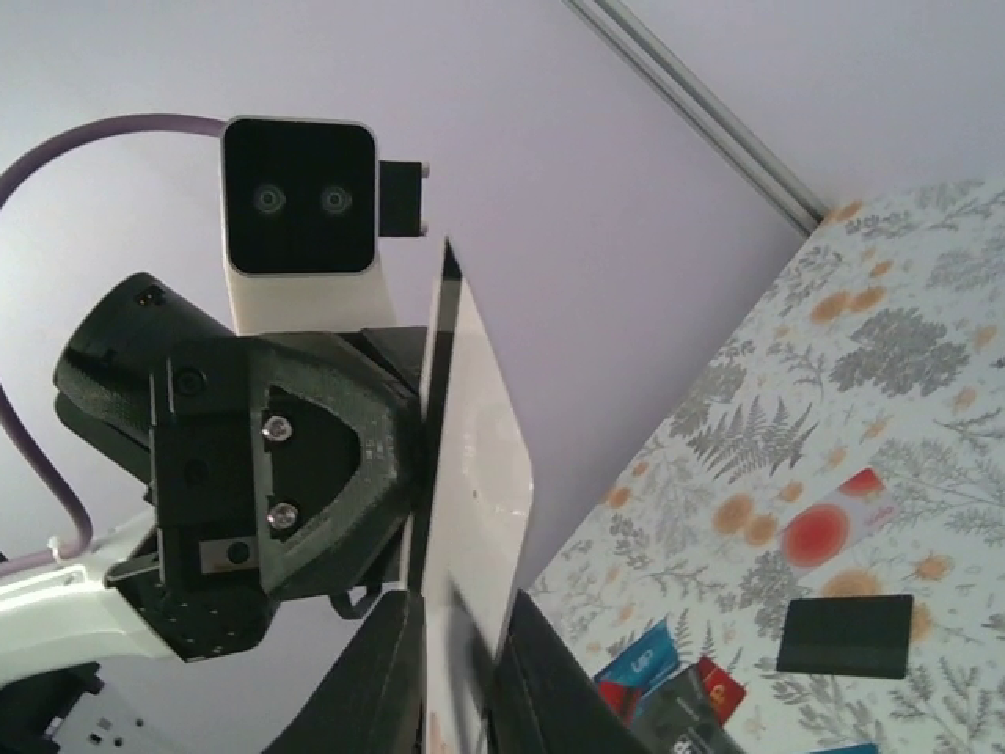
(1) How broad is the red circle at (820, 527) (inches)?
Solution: 2.1 in.
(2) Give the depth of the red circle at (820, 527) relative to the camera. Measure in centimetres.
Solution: 49.3 cm.
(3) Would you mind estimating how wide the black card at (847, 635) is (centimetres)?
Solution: 4.8 cm.
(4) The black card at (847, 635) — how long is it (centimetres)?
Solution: 7.7 cm.
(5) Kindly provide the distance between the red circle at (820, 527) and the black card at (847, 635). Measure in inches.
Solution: 3.6 in.
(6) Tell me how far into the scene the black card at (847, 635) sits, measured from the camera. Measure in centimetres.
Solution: 42.0 cm.
